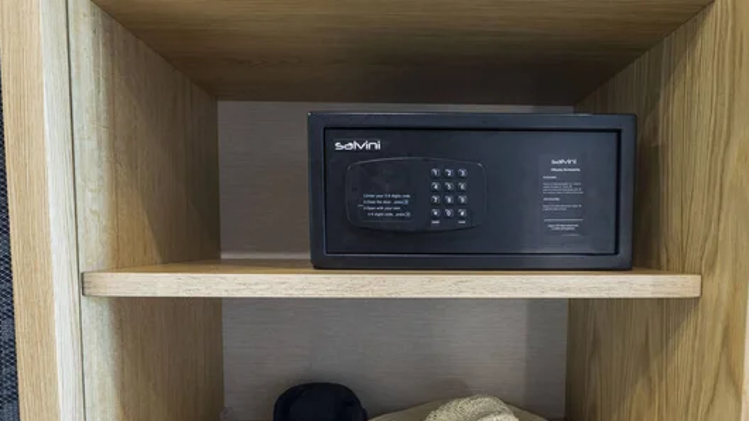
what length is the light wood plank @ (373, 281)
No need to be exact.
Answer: ~76 cm.
